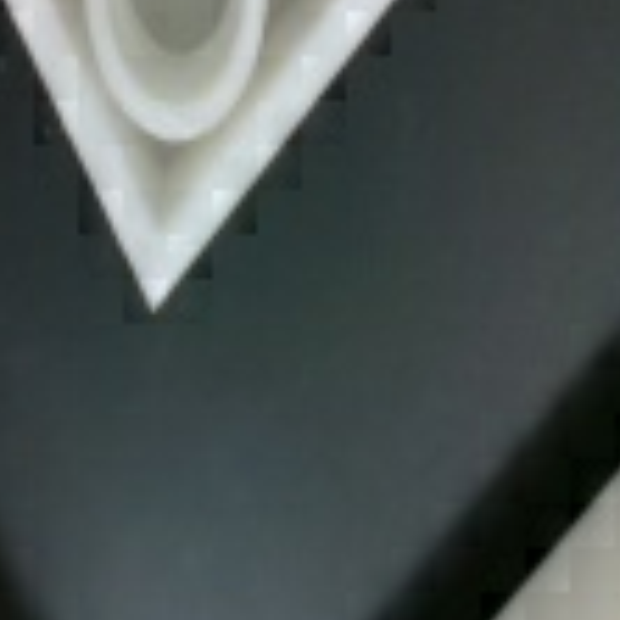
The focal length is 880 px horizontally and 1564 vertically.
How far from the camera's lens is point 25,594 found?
0.202 m

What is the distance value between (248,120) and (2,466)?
0.261 ft

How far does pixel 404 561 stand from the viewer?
0.703ft

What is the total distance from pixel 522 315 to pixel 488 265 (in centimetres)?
1.1

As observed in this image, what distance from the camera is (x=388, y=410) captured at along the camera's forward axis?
0.206 meters

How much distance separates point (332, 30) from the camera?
156 mm

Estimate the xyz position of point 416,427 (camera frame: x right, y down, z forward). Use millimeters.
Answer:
(24, 15, 208)

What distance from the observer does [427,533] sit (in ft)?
0.702

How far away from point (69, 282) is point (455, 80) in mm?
87

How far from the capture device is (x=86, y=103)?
0.154 metres

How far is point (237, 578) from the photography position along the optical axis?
20.9 centimetres

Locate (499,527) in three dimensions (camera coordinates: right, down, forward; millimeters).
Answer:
(44, 29, 216)

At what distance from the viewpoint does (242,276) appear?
7.68 inches

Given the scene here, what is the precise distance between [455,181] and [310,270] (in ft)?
0.110

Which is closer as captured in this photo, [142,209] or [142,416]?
[142,209]

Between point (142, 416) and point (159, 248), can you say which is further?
point (142, 416)

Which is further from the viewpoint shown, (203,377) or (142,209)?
(203,377)

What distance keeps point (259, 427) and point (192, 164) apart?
0.051 m

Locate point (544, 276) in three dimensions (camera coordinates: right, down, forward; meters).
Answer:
(0.052, -0.004, 0.205)

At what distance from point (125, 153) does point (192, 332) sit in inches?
1.72

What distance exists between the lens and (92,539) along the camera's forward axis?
201 mm

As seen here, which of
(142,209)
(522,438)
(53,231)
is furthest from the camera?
(522,438)

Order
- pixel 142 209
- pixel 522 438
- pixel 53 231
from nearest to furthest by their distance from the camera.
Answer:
pixel 142 209 → pixel 53 231 → pixel 522 438
